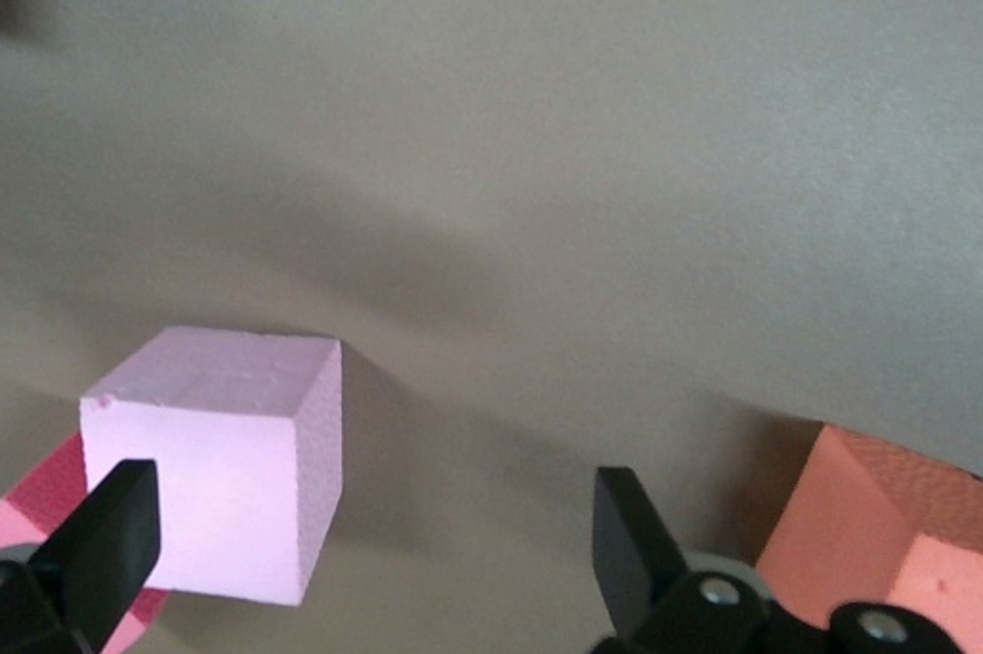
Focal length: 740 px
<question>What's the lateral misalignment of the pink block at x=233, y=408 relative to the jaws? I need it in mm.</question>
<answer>left: 42 millimeters</answer>
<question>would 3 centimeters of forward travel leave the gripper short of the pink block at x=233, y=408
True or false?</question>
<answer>true</answer>
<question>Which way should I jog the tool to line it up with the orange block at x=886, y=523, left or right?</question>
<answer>right</answer>
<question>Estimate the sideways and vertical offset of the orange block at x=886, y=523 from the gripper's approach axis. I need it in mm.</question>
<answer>right: 137 millimeters, down: 22 millimeters</answer>
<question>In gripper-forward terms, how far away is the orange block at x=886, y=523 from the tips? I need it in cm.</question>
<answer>around 3.5 centimeters</answer>
